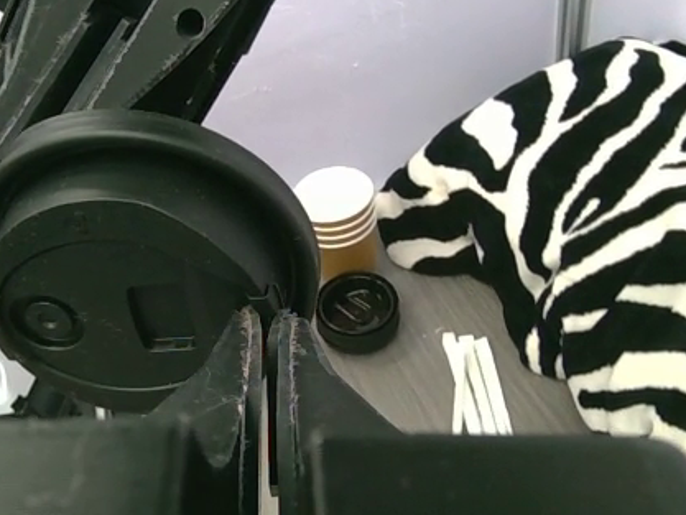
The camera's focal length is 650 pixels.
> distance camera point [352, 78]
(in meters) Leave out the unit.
0.836
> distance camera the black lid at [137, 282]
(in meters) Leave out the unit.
0.145
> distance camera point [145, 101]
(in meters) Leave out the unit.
0.193
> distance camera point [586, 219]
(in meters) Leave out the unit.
0.580
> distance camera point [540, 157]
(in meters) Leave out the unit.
0.637
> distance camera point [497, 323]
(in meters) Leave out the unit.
0.698
